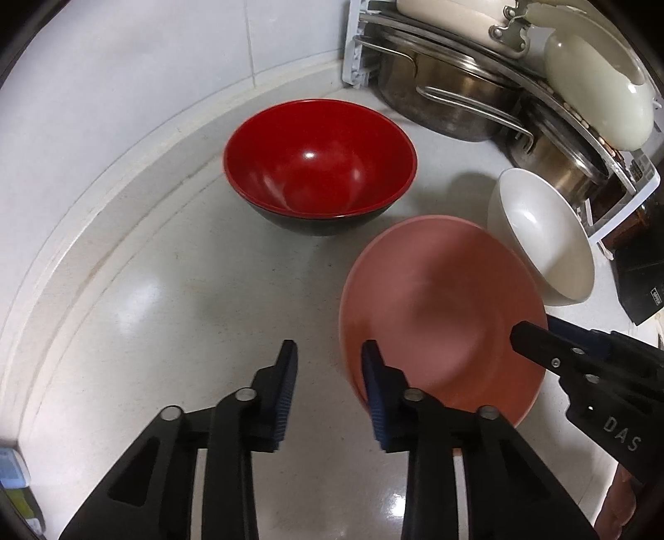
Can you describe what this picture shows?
Three bowls sit in front of a gripper's black fingers, with metal pots and a rack behind them.
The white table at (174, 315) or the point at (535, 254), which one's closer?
The white table at (174, 315).
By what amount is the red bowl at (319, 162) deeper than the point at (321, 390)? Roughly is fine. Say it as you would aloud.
Four centimetres.
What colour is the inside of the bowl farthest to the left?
It is red.
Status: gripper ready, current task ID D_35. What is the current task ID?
D_35
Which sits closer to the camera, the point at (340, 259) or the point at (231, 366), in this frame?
The point at (231, 366).
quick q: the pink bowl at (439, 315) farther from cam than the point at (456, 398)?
Yep.
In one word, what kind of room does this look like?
Kitchen
